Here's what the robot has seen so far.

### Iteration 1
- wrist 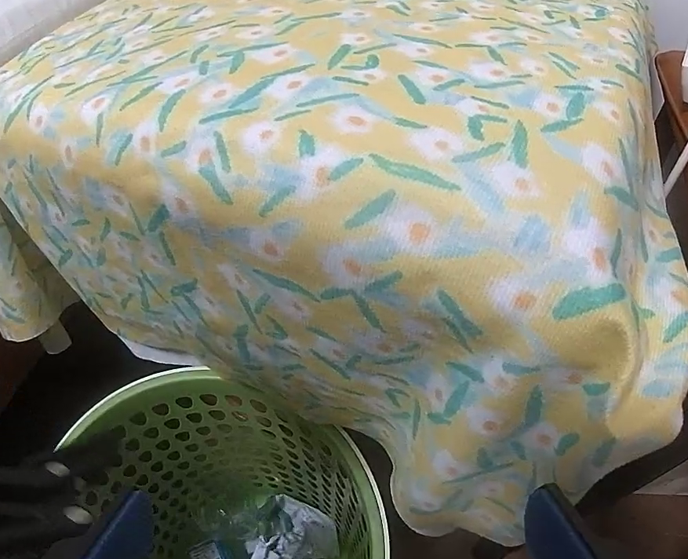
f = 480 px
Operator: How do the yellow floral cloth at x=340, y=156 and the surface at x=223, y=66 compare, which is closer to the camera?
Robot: The yellow floral cloth at x=340, y=156
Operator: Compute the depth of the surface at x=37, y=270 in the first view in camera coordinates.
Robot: 31.2 centimeters
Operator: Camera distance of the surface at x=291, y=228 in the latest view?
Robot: 15.9 centimeters

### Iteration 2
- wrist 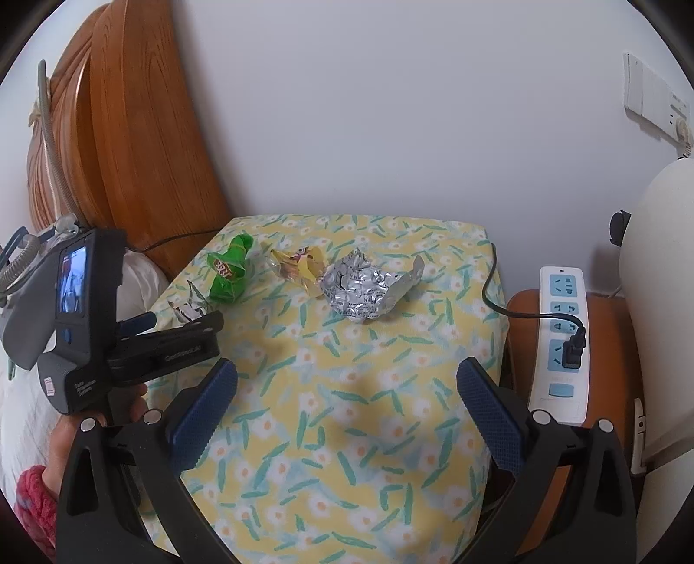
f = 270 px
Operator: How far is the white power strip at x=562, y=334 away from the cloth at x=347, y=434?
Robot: 21.3 centimeters
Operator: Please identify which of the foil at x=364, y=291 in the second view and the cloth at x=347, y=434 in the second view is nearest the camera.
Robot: The cloth

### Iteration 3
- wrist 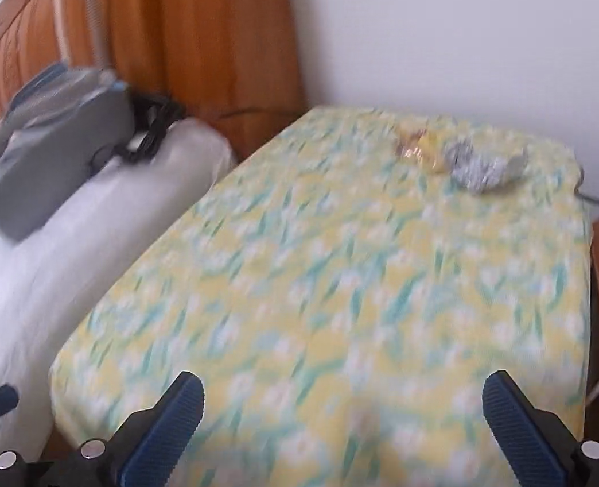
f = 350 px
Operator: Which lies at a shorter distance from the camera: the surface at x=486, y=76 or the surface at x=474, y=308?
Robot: The surface at x=474, y=308
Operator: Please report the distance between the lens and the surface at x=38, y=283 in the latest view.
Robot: 27.9 centimeters
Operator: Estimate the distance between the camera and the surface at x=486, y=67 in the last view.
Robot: 38.8 centimeters
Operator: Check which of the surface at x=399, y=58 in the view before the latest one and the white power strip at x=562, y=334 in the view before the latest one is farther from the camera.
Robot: The surface at x=399, y=58 in the view before the latest one
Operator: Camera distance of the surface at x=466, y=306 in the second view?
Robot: 22.4 centimeters
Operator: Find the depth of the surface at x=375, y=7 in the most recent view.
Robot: 41.2 centimeters
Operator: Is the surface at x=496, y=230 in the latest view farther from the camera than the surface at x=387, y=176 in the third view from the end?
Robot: Yes
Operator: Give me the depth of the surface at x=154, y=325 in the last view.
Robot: 26.5 centimeters
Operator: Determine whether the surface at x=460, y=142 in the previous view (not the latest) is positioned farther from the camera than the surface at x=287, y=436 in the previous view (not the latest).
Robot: Yes
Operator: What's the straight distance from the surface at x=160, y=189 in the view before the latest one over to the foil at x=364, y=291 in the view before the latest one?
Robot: 31.8 centimeters
